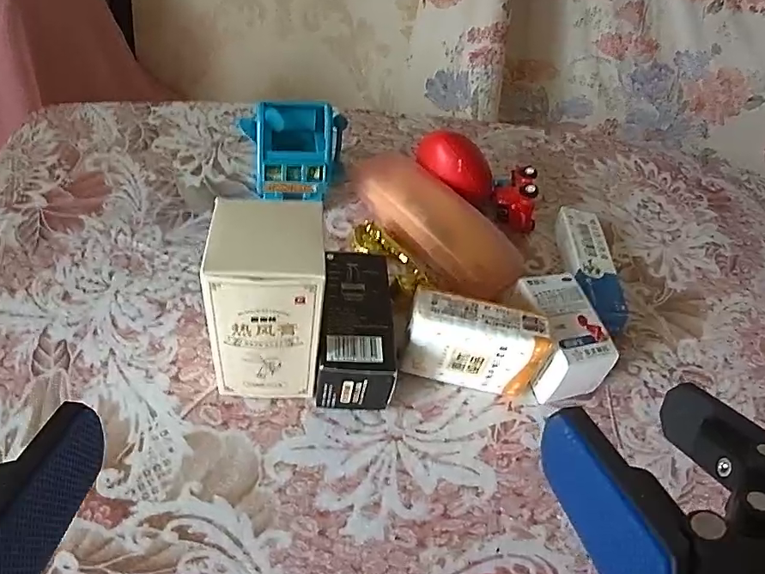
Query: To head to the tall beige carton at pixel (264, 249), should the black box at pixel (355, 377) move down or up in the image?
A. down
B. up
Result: B
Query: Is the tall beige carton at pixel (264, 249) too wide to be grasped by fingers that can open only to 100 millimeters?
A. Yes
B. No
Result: B
